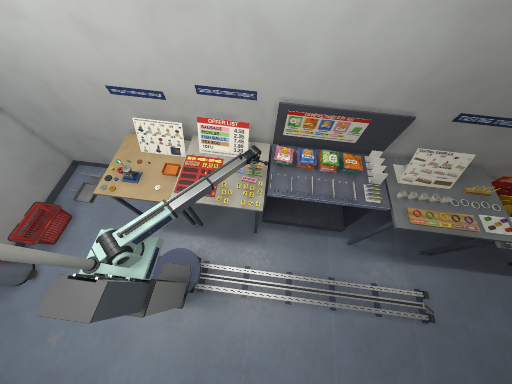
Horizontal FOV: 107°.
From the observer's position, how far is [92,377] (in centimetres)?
159.4

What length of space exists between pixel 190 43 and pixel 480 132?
81.61 inches

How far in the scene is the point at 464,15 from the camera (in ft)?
2.78

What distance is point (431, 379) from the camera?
1651 mm

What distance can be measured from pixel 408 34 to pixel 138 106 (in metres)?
1.82

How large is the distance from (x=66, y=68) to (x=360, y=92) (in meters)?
2.02

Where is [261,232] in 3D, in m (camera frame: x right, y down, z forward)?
(0.064, 0.473, 2.198)

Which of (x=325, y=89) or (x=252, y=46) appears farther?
(x=325, y=89)

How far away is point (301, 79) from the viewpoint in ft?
3.90

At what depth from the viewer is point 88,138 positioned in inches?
79.27

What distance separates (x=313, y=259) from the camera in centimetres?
207.8

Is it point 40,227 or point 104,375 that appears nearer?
point 104,375

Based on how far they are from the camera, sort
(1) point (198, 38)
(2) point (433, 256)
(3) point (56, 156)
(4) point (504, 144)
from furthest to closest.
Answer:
1. (3) point (56, 156)
2. (2) point (433, 256)
3. (4) point (504, 144)
4. (1) point (198, 38)

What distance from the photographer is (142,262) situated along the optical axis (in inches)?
40.93

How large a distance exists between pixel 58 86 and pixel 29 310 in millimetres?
2071

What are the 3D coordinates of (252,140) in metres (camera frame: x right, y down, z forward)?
(-0.032, -0.474, 1.734)

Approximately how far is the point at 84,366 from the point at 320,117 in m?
2.84

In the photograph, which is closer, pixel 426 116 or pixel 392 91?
pixel 392 91

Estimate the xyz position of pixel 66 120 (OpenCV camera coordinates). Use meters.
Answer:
(-1.812, -0.684, 1.801)

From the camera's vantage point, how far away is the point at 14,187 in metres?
1.92

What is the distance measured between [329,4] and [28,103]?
2480 mm

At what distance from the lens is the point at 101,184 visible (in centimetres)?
157.3

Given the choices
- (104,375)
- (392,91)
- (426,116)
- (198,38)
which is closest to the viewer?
(198,38)
